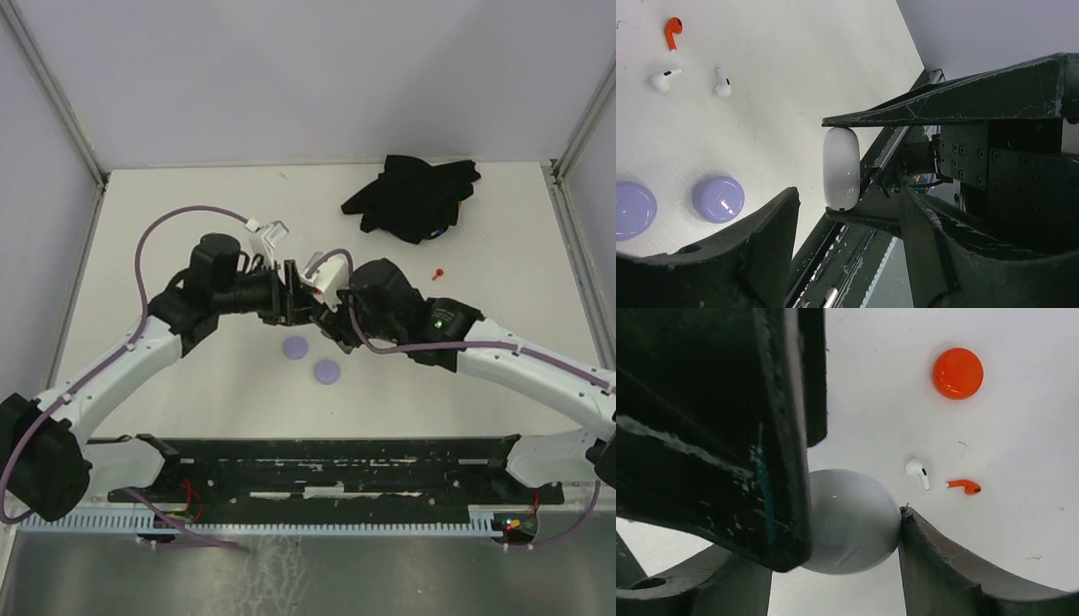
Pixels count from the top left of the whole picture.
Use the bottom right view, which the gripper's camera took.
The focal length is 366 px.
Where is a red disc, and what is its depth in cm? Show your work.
Location: (958, 372)
Opposite edges: (939, 355), (976, 392)
Size in pixels = sqrt((976 - 939)^2 + (392 - 355)^2) = 52 px
Actual size ≈ 4.9 cm
Depth = focal length * actual size / size in pixels = 366 * 4.9 / 52 = 34.5 cm
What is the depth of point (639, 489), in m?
0.072
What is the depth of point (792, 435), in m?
0.063
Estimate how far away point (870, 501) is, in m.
0.125
